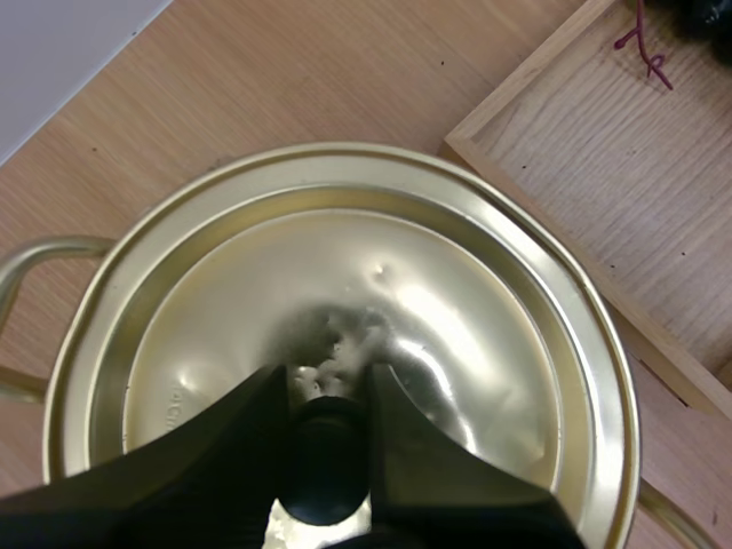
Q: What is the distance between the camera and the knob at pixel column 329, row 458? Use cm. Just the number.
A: 11.3
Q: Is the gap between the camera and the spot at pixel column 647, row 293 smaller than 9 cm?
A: no
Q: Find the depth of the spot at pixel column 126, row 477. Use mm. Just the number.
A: 68
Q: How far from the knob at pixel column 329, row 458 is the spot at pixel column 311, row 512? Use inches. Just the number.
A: 0.6
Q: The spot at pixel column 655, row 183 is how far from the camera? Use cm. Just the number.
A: 19.5
